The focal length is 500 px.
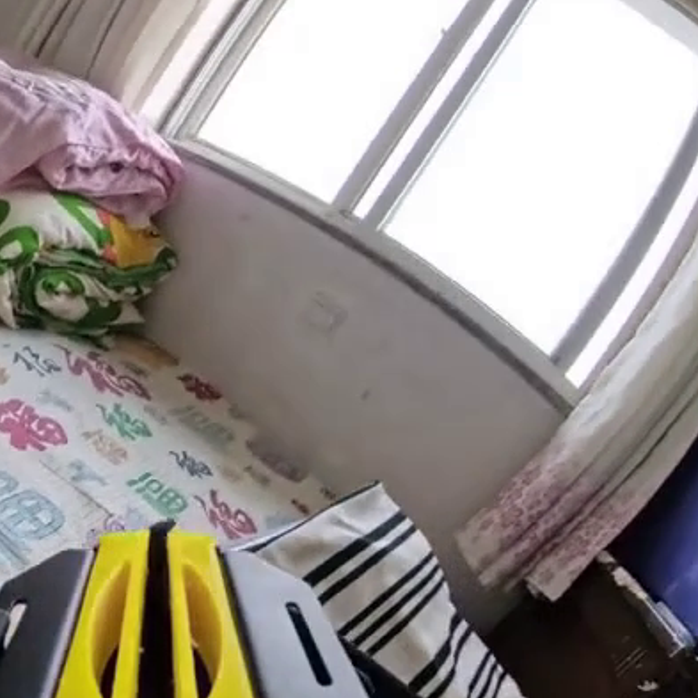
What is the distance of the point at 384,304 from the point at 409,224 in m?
0.385

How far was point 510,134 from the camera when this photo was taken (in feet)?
5.829

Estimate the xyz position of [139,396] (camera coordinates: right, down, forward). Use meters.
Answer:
(-0.554, 0.112, 1.269)

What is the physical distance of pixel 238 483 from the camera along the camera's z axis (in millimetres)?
1197

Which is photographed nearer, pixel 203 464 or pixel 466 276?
pixel 203 464

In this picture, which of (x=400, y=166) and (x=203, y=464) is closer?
(x=203, y=464)

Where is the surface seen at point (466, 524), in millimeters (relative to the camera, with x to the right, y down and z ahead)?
(347, 460, 1374)

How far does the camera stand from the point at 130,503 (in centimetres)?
80.4

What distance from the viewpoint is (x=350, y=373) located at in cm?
161.6

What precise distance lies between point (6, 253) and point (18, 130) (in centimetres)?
34.8

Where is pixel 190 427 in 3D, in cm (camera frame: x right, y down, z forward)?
(-42.8, 20.5, 132.3)

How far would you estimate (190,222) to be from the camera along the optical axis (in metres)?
1.694

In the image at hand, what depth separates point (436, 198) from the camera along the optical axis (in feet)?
5.987

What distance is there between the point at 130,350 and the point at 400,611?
1257 millimetres

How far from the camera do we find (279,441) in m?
1.631

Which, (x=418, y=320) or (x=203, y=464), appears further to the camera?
(x=418, y=320)

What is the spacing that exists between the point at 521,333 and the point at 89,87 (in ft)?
5.101

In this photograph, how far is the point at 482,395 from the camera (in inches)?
61.17

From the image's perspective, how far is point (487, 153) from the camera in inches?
70.64

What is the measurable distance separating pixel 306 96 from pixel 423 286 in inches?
36.10

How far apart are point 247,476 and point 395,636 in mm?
767
